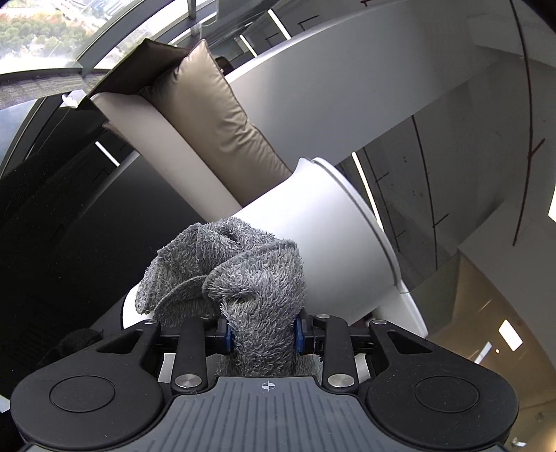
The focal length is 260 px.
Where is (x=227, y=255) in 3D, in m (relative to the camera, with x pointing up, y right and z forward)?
(-0.006, -0.020, 0.119)

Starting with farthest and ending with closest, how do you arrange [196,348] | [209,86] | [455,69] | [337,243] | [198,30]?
1. [198,30]
2. [455,69]
3. [209,86]
4. [337,243]
5. [196,348]

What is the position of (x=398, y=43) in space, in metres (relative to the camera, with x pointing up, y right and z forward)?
(1.831, 1.180, 1.638)

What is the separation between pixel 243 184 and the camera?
128.1 cm

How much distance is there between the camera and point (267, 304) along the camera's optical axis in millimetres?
105

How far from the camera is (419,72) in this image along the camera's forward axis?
1885 millimetres

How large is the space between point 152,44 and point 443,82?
301.7cm

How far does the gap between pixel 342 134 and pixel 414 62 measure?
1.163m

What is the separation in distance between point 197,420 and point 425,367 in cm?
6.5

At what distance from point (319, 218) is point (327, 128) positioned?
2.122 metres

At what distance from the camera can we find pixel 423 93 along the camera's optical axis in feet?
6.810

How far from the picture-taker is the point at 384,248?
16.6 centimetres

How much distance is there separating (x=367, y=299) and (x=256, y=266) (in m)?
0.112

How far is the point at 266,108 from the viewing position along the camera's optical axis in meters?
1.734

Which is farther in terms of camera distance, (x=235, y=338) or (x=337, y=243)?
(x=337, y=243)

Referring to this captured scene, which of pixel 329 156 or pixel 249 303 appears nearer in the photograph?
pixel 249 303

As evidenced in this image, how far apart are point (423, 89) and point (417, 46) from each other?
0.505m

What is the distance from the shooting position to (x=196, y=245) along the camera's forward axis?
0.394 feet

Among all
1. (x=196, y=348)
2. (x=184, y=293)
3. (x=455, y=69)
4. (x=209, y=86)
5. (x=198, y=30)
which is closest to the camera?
(x=196, y=348)

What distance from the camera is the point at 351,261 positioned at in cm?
16.7

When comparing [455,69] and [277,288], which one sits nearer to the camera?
[277,288]

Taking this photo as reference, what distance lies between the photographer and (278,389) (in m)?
0.062

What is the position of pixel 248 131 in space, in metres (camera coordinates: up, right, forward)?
(0.531, -0.102, 1.163)
